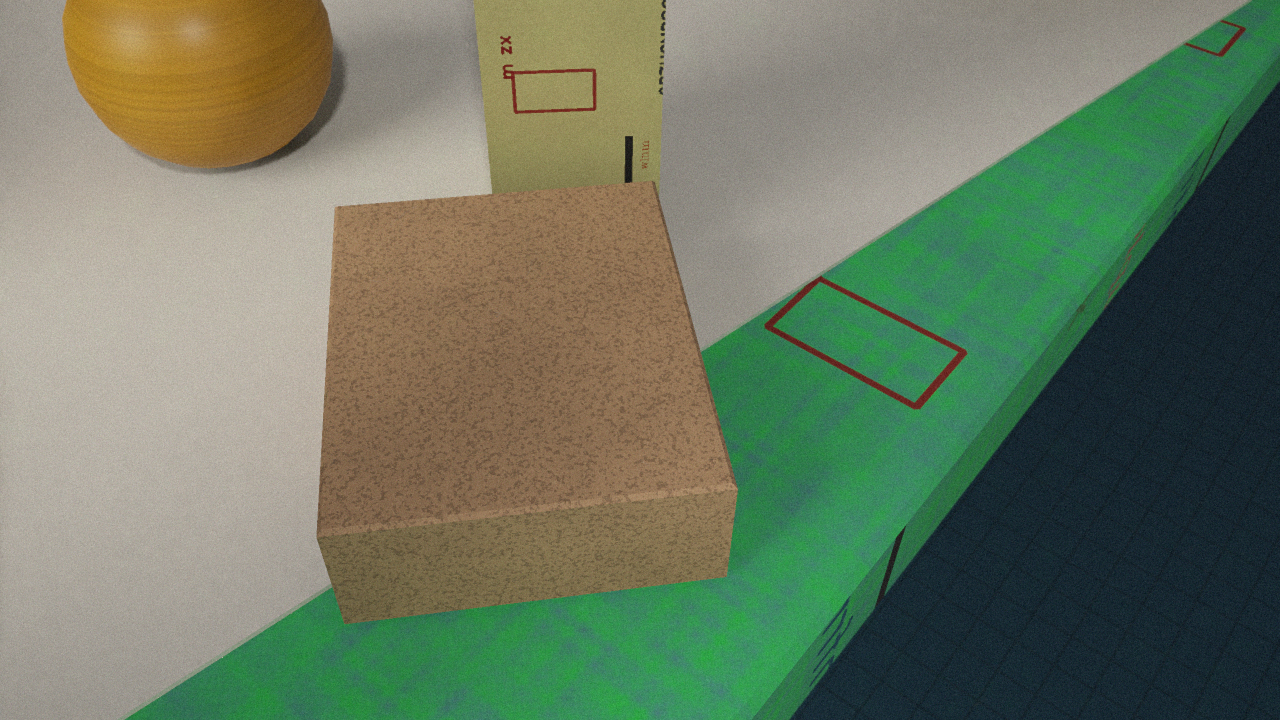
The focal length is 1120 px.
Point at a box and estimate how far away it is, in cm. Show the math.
Pixel: (514, 405)
Endpoints: (323, 417), (705, 370)
Apparent span = √((705 - 323)² + (417 - 370)²) = 385 px
True span ≈ 6.5 cm
Distance = focal length × true span / apparent span = 1120 × 6.5 / 385 = 18.9 cm
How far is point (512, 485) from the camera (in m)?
0.178
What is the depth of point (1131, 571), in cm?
127.2
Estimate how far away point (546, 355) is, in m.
0.198
